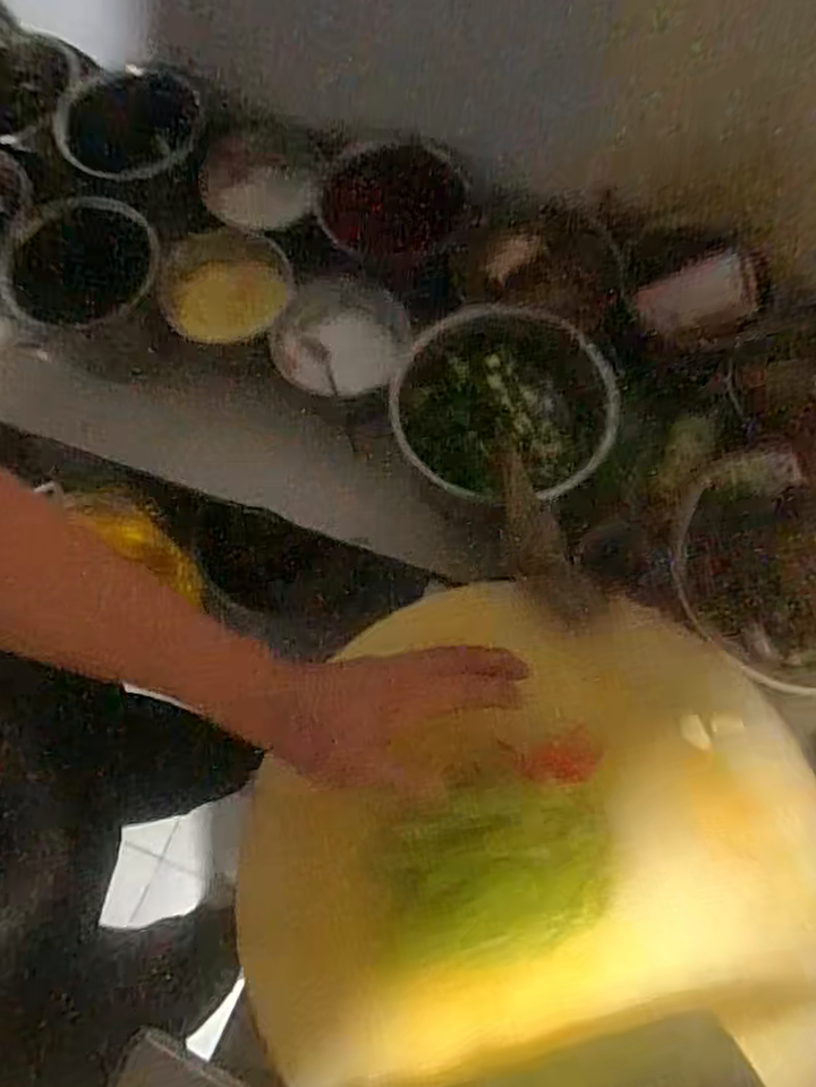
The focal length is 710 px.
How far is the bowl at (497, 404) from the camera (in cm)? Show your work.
Endpoints: (388, 404), (620, 404)
Physical span ≈ 18.7 cm
Span in the image = 620 − 388 = 232 px
Depth = focal length × physical span ÷ span in the image = 710 × 18.7 ÷ 232 = 57.2 cm
